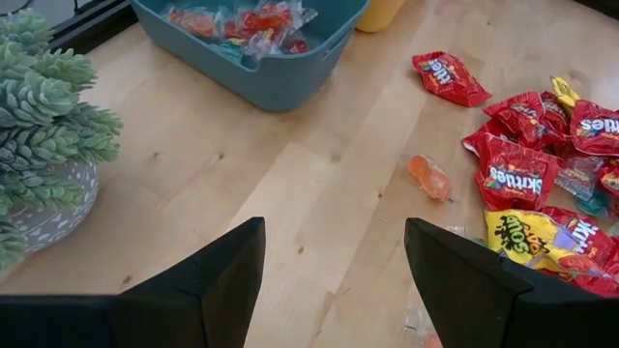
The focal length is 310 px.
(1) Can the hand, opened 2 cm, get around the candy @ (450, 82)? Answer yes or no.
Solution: No
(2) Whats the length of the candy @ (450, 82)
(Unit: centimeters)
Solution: Roughly 7.7 cm.
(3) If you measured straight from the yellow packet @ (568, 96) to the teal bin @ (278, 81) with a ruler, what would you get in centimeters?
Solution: Around 31.7 cm, point to point.
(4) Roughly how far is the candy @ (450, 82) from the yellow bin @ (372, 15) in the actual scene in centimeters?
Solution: Around 11.5 cm, point to point.
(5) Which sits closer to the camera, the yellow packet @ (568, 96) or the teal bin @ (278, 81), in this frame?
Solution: Closer: the teal bin
